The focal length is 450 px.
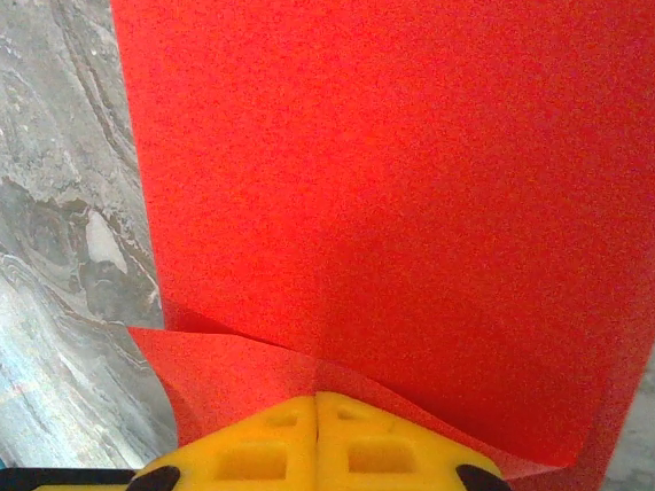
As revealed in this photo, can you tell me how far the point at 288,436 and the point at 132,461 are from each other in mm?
132

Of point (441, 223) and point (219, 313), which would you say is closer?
point (441, 223)

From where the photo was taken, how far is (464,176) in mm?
61

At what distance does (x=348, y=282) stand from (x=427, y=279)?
15mm

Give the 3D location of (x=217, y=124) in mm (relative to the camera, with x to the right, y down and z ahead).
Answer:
(-21, -23, 86)

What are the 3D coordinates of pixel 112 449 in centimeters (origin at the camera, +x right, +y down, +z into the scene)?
(-8.8, 8.4, 18.0)

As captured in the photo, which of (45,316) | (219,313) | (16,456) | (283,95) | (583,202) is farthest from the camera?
(16,456)

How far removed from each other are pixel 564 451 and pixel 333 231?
47 millimetres

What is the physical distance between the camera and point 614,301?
55mm

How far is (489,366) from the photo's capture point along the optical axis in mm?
67

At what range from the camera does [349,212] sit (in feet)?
0.24

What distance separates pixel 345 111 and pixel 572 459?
6.0 cm

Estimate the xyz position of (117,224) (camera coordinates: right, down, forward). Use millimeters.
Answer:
(-59, -6, 123)

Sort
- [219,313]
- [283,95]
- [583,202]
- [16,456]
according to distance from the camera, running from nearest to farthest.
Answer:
[583,202]
[283,95]
[219,313]
[16,456]

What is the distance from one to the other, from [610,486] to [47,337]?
20.2cm

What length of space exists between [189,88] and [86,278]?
0.09m

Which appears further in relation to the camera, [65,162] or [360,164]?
[65,162]

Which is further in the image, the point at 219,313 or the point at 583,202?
the point at 219,313

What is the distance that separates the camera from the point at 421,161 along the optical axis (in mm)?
64

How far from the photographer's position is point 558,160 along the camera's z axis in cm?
5.4

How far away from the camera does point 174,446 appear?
0.470ft

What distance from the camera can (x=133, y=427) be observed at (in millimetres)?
159

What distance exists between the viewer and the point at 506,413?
68 mm
